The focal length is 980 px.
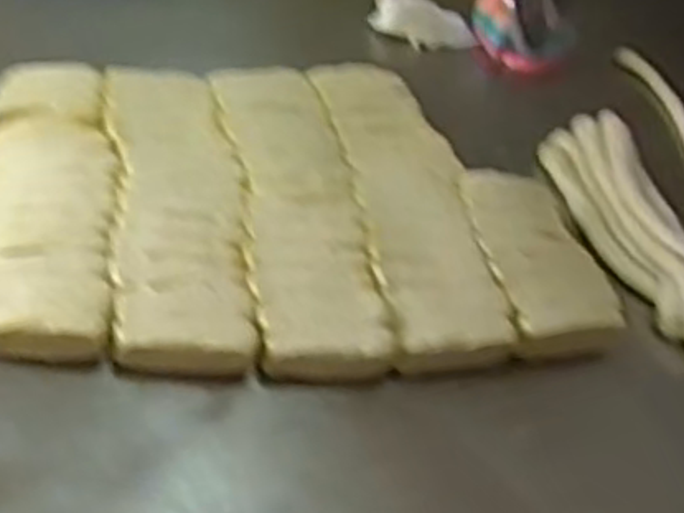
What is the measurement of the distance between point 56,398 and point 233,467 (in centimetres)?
14.0

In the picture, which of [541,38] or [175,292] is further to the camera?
[541,38]

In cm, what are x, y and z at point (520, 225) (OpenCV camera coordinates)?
(14.0, -2.5, 82.5)

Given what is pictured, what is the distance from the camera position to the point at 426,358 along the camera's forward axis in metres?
0.73

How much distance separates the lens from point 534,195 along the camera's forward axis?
0.87 m

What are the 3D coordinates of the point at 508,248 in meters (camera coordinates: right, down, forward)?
(0.128, -0.006, 0.804)

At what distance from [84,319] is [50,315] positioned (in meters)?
0.03

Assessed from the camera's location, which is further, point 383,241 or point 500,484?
point 383,241

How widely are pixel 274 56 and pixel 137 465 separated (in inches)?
22.21

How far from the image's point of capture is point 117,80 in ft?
3.03

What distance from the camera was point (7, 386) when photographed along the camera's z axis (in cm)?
68.7

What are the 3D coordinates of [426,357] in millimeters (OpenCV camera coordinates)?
(59, 73, 730)

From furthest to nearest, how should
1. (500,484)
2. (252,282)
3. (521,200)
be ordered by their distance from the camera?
(521,200)
(252,282)
(500,484)

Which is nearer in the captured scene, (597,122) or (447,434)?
(447,434)

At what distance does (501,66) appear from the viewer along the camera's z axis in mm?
1080

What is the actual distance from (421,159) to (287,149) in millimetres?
119

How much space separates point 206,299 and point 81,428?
135 millimetres

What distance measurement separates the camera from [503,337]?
75.1cm

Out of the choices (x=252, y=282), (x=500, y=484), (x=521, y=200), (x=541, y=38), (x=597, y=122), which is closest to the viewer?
(x=500, y=484)

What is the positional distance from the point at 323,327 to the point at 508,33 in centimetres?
47.8

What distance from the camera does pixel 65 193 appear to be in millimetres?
783

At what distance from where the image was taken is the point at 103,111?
87.0 centimetres

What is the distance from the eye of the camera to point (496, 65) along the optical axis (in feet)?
3.56
